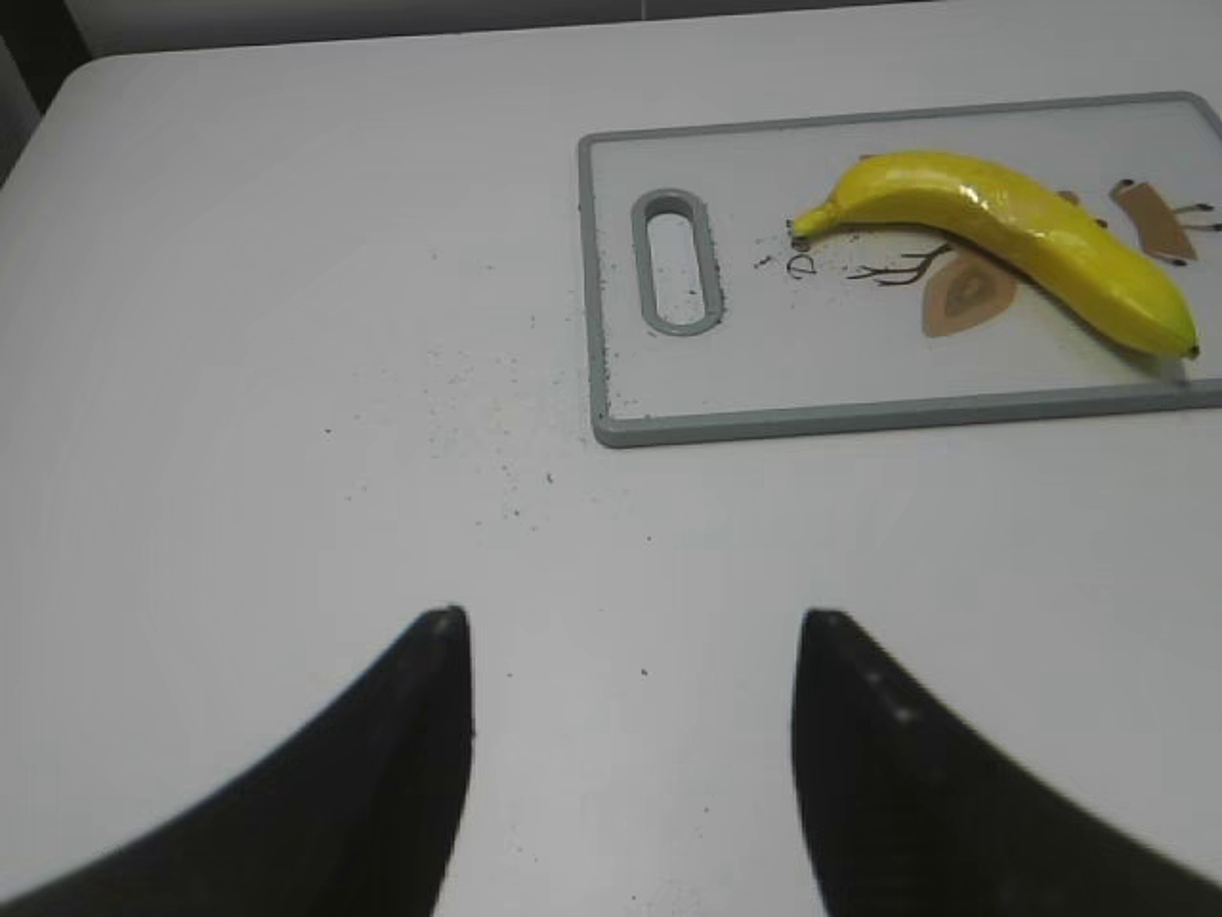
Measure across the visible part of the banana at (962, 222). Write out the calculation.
Real size ≈ 16.3 cm
Opposite edges: (839, 182), (1180, 294)
Size in the image = √((1180 − 839)² + (294 − 182)²) = 359 px
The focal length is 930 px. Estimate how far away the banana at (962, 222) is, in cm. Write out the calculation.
Distance from the camera = focal length × real size ÷ size in the image = 930 × 16.3 ÷ 359 = 42.2 cm
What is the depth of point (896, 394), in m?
0.421
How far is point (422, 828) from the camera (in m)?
0.097
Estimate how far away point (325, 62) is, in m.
0.641
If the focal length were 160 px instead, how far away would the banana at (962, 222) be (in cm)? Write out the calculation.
Distance from the camera = focal length × real size ÷ size in the image = 160 × 16.3 ÷ 359 = 7.3 cm
